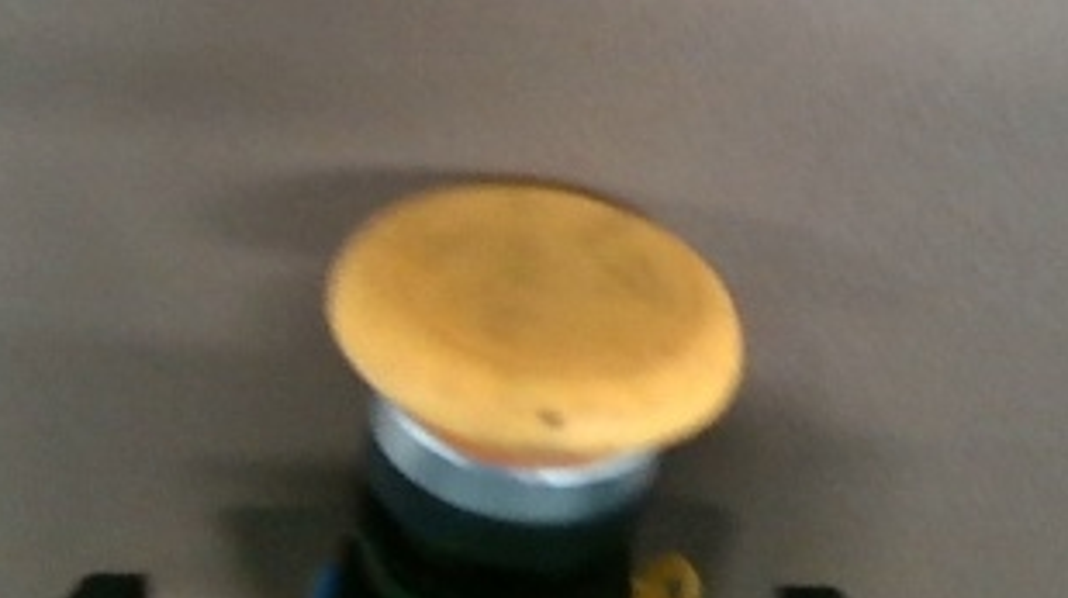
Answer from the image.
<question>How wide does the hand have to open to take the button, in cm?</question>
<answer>3.9 cm</answer>
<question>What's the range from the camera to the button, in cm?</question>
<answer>11.9 cm</answer>
